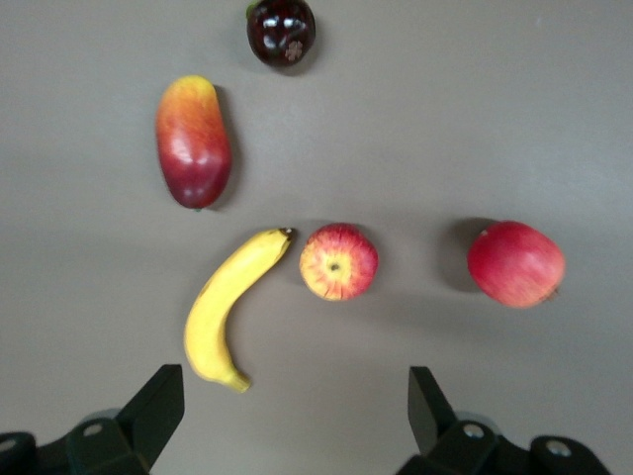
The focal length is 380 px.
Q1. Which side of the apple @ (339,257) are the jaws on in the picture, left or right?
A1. left

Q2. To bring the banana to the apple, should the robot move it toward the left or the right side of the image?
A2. right

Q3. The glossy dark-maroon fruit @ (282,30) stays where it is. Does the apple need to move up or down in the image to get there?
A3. up

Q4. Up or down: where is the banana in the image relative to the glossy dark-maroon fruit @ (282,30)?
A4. down

